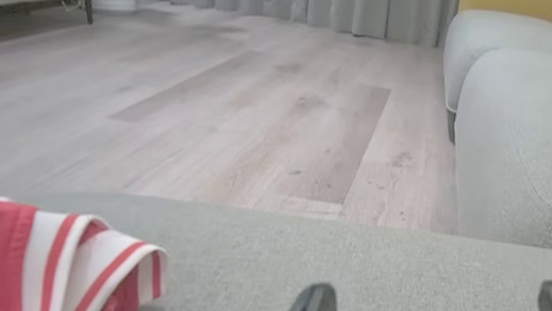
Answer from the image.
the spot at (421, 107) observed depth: 2.08 m.
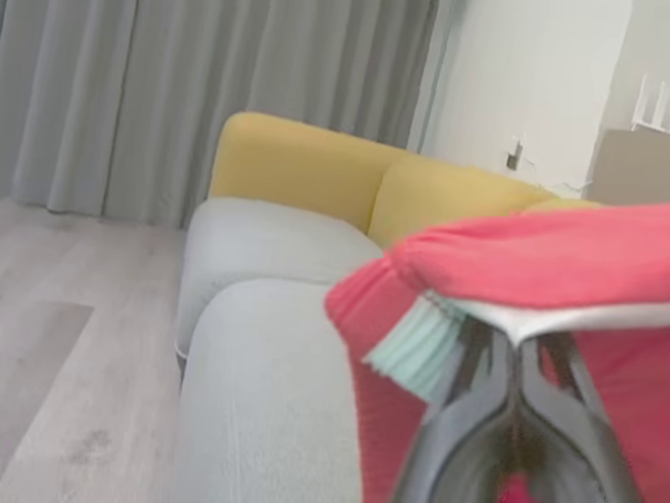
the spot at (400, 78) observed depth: 3.57 m.
